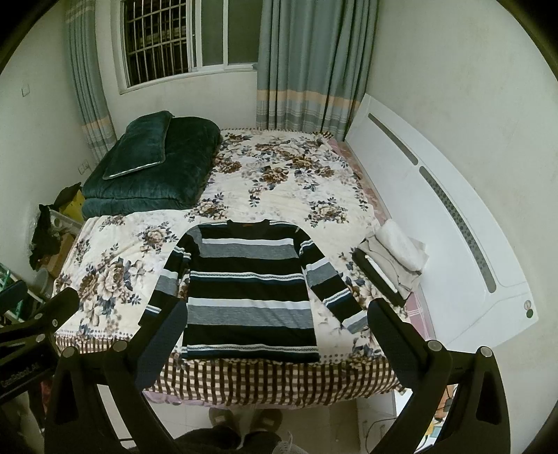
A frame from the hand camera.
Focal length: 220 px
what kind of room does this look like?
a bedroom
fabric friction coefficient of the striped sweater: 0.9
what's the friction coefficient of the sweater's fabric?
it's 0.9
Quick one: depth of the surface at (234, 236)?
Approximately 89.9 cm
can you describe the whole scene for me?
a striped sweater is laid flat with its sleeves spread on a bed with a floral cover. there's dark green folded bedding near the window, which has long curtains, and a white panel with slots stands at the right side. black gripper parts show along the bottom and left edges.
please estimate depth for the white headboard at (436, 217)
Approximately 74.8 cm
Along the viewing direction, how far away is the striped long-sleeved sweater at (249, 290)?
Approximately 75.0 cm
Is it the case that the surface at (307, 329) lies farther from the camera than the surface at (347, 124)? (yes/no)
No
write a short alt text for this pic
a striped long-sleeved top lies spread out on a bed between black gripper fingers.
